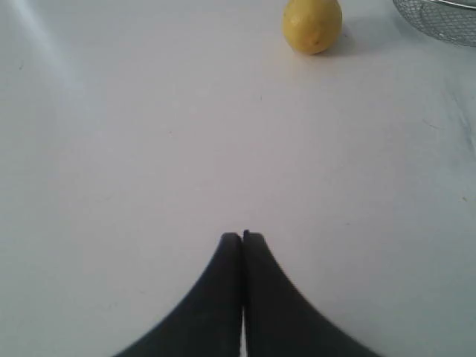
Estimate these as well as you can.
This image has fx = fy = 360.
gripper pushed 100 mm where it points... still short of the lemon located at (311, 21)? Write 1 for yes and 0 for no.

1

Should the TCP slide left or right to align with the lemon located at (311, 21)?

right

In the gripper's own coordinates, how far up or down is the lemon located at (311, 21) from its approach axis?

74 mm up

